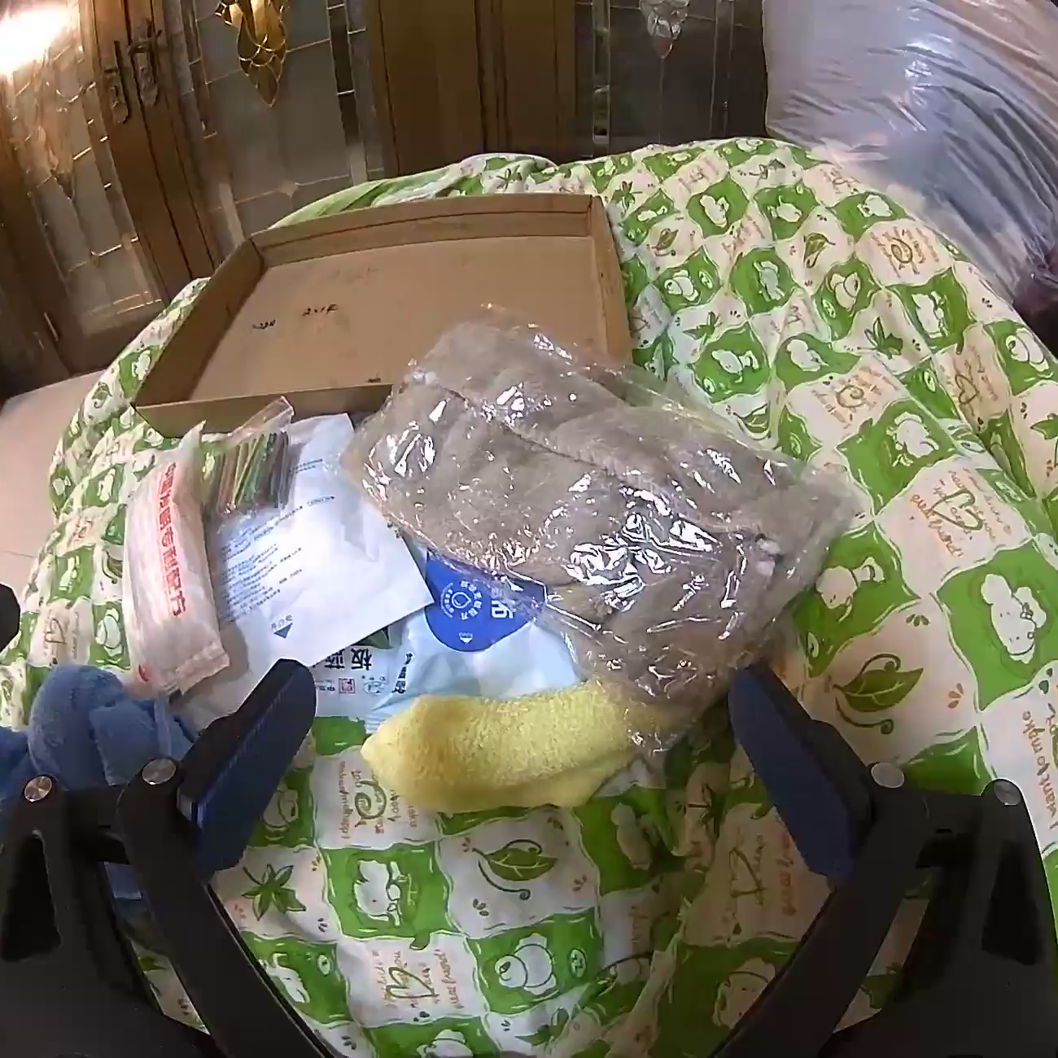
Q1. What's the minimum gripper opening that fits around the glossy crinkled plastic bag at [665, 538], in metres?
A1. Maybe 0.095 metres.

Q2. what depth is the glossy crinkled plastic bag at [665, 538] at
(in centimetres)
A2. Its depth is about 15.2 centimetres.

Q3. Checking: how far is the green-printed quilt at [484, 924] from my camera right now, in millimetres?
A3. About 129 millimetres.

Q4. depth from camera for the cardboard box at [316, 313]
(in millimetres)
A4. 314 millimetres.

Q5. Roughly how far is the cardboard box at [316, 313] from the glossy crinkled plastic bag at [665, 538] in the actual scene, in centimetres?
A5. 29.5 centimetres or so.

